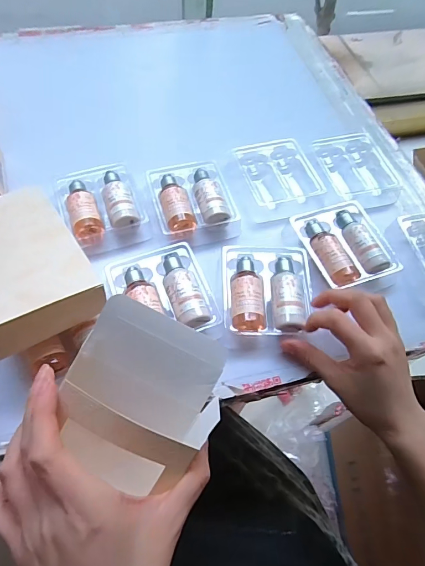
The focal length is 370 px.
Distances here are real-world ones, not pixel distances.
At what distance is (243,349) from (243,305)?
40 mm

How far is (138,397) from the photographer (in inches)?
9.51

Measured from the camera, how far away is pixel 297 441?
93.6 centimetres

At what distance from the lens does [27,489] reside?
0.198 metres

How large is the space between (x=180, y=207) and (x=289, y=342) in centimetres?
18.0

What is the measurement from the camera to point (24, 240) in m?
0.313

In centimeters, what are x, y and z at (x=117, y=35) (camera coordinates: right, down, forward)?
(-16.1, -41.9, 62.1)

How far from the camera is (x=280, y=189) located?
42.9 cm

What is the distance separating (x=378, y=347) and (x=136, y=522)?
0.666 feet

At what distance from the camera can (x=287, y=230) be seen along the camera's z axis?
0.407 m

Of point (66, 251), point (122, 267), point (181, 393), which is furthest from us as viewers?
point (122, 267)

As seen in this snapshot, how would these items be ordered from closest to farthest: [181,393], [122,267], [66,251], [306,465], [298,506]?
1. [181,393]
2. [66,251]
3. [122,267]
4. [298,506]
5. [306,465]

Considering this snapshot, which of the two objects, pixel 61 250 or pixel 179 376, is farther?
pixel 61 250

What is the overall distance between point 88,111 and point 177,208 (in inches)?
12.31

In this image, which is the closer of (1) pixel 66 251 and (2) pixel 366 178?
(1) pixel 66 251

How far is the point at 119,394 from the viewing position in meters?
0.239

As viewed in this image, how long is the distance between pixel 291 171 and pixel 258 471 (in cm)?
36.8

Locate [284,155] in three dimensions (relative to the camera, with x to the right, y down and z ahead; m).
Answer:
(0.089, -0.157, 0.452)

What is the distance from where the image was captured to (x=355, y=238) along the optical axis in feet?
1.231

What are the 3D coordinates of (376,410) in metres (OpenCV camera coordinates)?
(0.130, 0.102, 0.291)

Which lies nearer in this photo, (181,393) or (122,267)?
(181,393)

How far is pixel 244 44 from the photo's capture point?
0.620 metres

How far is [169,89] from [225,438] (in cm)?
54.6
